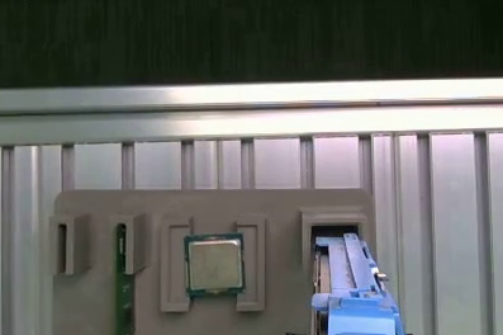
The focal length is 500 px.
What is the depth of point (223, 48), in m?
1.157
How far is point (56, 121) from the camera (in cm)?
33.0
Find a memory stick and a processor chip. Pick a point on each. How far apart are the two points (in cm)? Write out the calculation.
Memory stick: pixel (122, 322), depth ≈ 30.1 cm
Processor chip: pixel (214, 265), depth ≈ 31.0 cm
Gap across the image ≈ 6.4 cm
Depth gap = 31.0 - 30.1 = 0.9 cm
Total distance = √(gap across the image² + depth gap²) = √(6.4² + 0.9²) = 6.5 cm
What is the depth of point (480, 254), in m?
0.339
